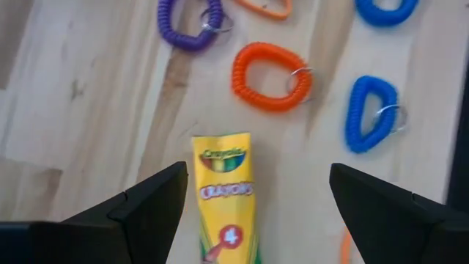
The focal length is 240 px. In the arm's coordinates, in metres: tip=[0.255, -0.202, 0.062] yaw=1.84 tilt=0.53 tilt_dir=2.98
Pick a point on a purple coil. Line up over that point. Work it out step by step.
Purple coil: at (191, 43)
Where the gripper would land: (239, 172)
Offset right in the picture ≈ -0.030 m
Offset up in the picture ≈ 0.082 m
Picture right, in the arm's axes = (cos(yaw), sin(yaw)) = (cos(1.84), sin(1.84)) = (-0.266, 0.964)
Picture up, in the arm's axes = (-sin(yaw), cos(yaw)) = (-0.964, -0.266)
Move = offset right × picture right + offset up × picture up = -0.030 × (-0.266, 0.964) + 0.082 × (-0.964, -0.266) = (-0.071, -0.051) m
Goal = tip + move = (0.255, -0.202) + (-0.071, -0.051) = (0.184, -0.253) m
Distance to move = √((-0.071)² + (-0.051)²) = 0.087 m
Lined up before moving (within 0.02 m)? 0.087 ≥ 0.02, so no
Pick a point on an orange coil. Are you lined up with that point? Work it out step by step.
Orange coil: at (258, 51)
Where the gripper would land: (239, 172)
Offset right in the picture ≈ 0.014 m
Offset up in the picture ≈ 0.080 m
Picture right, in the arm's axes = (cos(yaw), sin(yaw)) = (cos(1.84), sin(1.84)) = (-0.266, 0.964)
Picture up, in the arm's axes = (-sin(yaw), cos(yaw)) = (-0.964, -0.266)
Move = offset right × picture right + offset up × picture up = 0.014 × (-0.266, 0.964) + 0.080 × (-0.964, -0.266) = (-0.081, -0.008) m
Goal = tip + move = (0.255, -0.202) + (-0.081, -0.008) = (0.174, -0.210) m
Distance to move = √((-0.081)² + (-0.008)²) = 0.081 m
Lined up (within 0.02 m)? 0.081 ≥ 0.02, so no
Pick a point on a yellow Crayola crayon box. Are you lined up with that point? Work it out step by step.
Yellow Crayola crayon box: at (222, 152)
Where the gripper would land: (239, 172)
Offset right in the picture ≈ -0.010 m
Offset up in the picture ≈ 0.012 m
Picture right, in the arm's axes = (cos(yaw), sin(yaw)) = (cos(1.84), sin(1.84)) = (-0.266, 0.964)
Picture up, in the arm's axes = (-sin(yaw), cos(yaw)) = (-0.964, -0.266)
Move = offset right × picture right + offset up × picture up = -0.010 × (-0.266, 0.964) + 0.012 × (-0.964, -0.266) = (-0.009, -0.013) m
Goal = tip + move = (0.255, -0.202) + (-0.009, -0.013) = (0.246, -0.215) m
Distance to move = √((-0.009)² + (-0.013)²) = 0.016 m
Lined up (within 0.02 m)? 0.016 < 0.02, so yes
